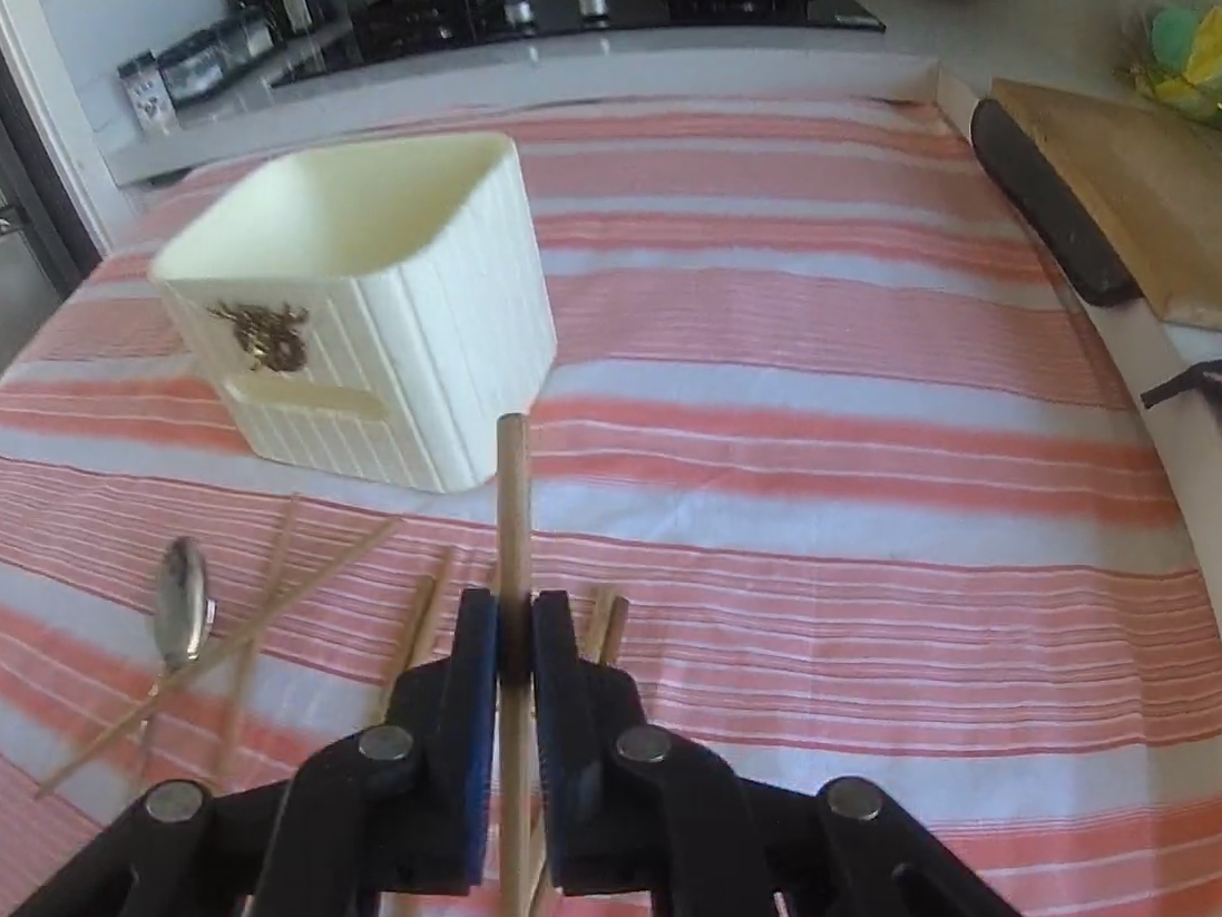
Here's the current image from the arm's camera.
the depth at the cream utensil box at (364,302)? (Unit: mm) 243 mm
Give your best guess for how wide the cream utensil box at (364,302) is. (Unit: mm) 177 mm
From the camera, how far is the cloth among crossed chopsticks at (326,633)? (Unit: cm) 28.0 cm
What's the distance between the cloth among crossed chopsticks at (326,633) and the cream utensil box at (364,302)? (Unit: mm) 142 mm
